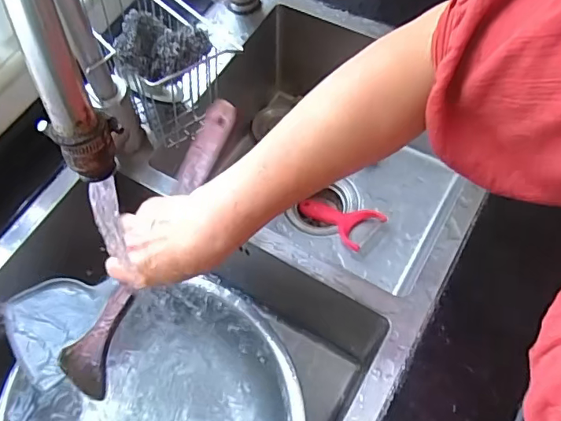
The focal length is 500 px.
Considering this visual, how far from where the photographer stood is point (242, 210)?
0.384m

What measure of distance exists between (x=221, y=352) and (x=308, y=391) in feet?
0.445

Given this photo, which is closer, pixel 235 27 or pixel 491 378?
pixel 491 378

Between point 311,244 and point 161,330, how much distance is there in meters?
0.245

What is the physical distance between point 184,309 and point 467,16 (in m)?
0.434

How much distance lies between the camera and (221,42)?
0.688m

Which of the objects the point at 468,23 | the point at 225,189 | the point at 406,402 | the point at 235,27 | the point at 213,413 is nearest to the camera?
the point at 468,23

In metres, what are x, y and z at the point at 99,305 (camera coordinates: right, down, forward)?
(-0.174, 0.092, 0.471)

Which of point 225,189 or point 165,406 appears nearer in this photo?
point 225,189

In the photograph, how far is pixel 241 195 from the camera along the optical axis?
38.3 centimetres

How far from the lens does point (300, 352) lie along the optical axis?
2.163ft

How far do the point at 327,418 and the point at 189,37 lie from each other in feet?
1.545

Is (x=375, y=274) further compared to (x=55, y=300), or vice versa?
(x=375, y=274)

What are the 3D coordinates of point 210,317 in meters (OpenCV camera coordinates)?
(-0.084, 0.128, 0.596)

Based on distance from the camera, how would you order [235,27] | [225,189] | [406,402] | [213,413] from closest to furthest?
1. [225,189]
2. [406,402]
3. [213,413]
4. [235,27]

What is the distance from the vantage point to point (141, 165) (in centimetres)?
57.7

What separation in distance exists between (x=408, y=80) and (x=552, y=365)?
0.198 meters

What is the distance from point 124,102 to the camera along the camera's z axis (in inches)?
20.85

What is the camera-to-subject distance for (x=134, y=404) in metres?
0.549

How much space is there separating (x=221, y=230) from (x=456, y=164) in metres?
0.177

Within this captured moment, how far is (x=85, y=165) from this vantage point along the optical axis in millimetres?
276

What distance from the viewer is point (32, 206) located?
55.3 cm

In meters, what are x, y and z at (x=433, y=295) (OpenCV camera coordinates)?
(0.145, 0.082, 0.499)
